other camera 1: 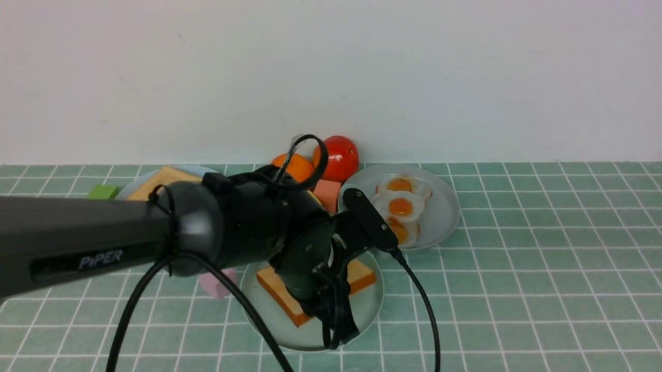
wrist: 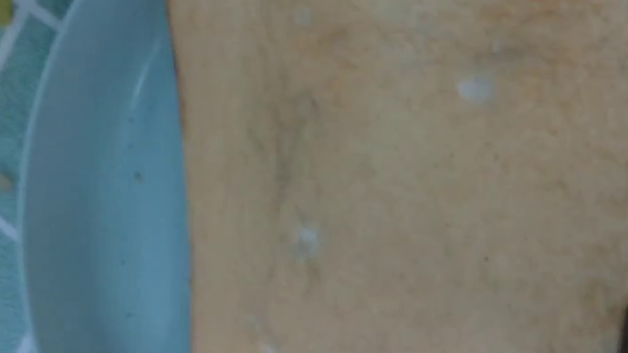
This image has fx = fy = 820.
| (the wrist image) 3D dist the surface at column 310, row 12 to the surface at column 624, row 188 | 5.6 cm. |
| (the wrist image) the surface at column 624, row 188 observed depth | 11.5 cm. |
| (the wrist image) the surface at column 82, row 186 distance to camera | 18.4 cm. |
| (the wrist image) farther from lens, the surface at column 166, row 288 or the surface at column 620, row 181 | The surface at column 166, row 288. |
